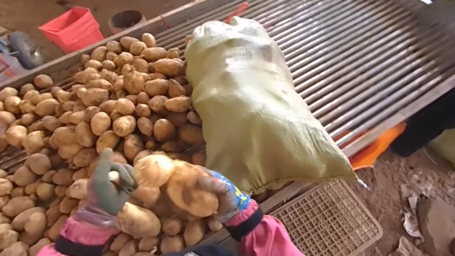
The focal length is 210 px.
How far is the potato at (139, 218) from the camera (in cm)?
56.3
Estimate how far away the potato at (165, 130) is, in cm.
68.6
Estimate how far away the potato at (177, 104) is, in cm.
70.4
